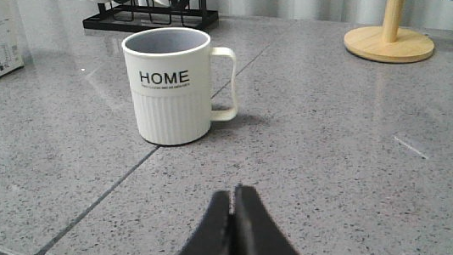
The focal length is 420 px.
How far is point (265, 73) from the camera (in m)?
0.562
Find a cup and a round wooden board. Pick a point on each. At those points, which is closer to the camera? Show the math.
Cup: pixel (169, 67), depth ~ 36.3 cm
Round wooden board: pixel (411, 48), depth ~ 59.3 cm
Depths: 36.3 < 59.3
Closer: cup
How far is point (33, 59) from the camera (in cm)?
63.3
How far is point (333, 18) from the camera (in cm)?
81.0
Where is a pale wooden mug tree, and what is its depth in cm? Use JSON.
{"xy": [387, 43], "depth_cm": 61.0}
